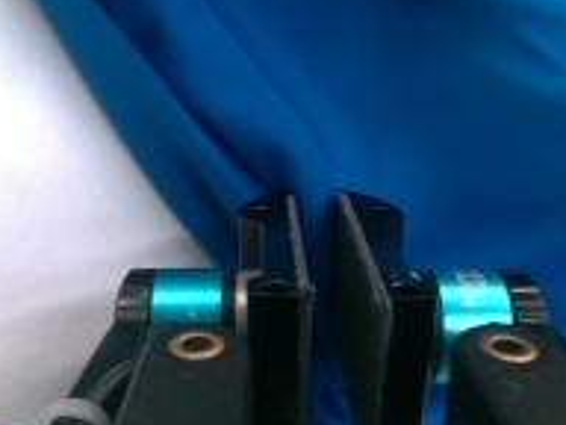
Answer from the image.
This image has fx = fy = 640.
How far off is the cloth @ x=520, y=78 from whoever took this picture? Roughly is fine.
0.18 m

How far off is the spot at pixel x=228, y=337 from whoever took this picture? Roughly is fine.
0.07 m

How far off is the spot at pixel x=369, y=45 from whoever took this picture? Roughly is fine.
0.16 m

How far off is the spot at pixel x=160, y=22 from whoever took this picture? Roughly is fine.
0.11 m

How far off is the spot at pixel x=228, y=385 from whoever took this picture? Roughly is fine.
0.07 m

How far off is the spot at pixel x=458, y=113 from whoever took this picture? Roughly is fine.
0.16 m

